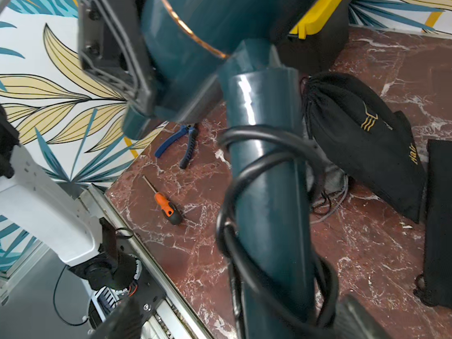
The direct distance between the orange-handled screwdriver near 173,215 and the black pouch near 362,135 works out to thirty-nine centimetres.
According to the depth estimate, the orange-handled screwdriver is fifty-eight centimetres from the camera.
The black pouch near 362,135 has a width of twelve centimetres.
